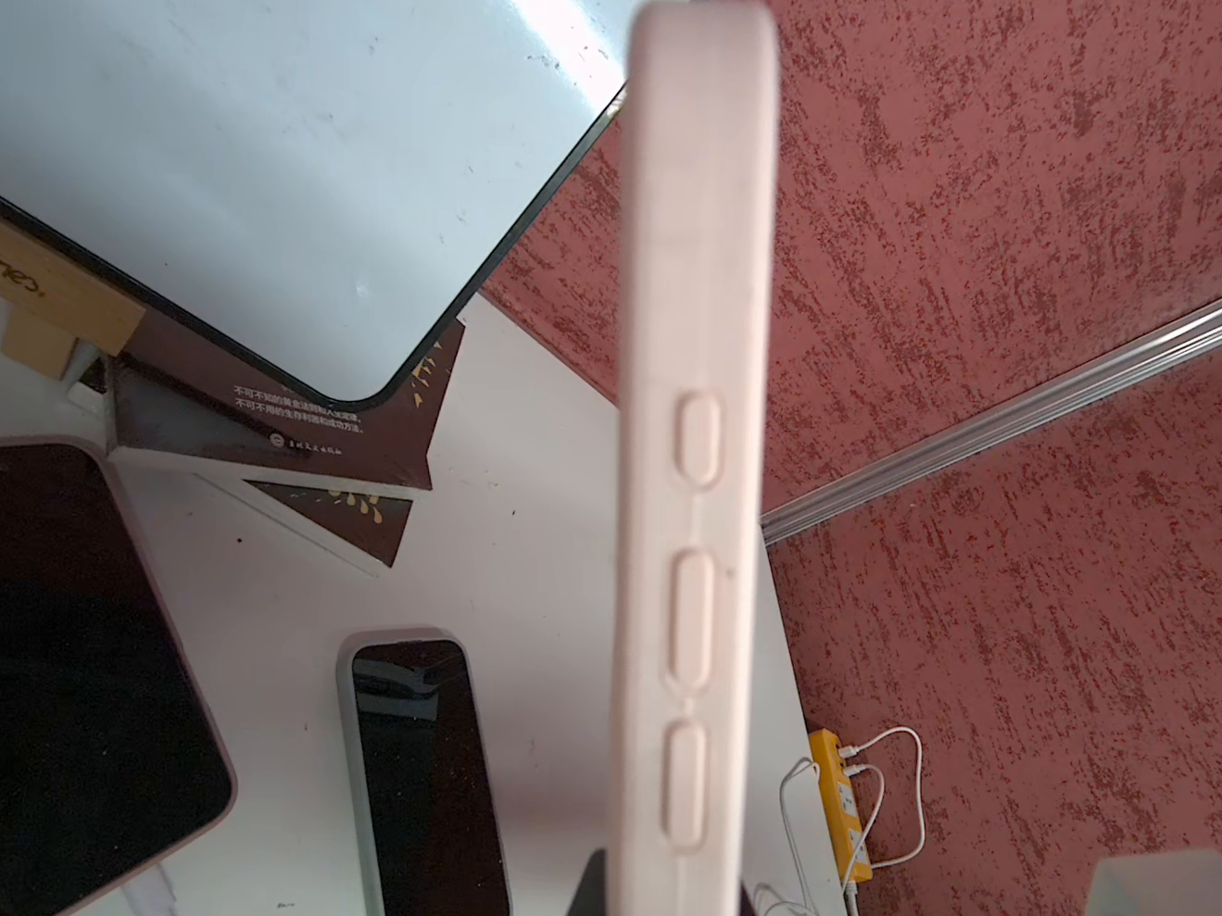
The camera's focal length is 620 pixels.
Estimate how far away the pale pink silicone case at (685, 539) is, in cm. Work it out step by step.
Physical span ≈ 1.1 cm
Opposite edges: (620, 538), (757, 542)
Span in the image = √((757 − 620)² + (542 − 538)²) = 137 px
Distance from the camera = focal length × physical span / span in the image = 620 × 1.1 / 137 = 5.0 cm
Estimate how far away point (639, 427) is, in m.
0.050
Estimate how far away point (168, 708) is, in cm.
23.5
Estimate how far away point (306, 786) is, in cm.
27.5
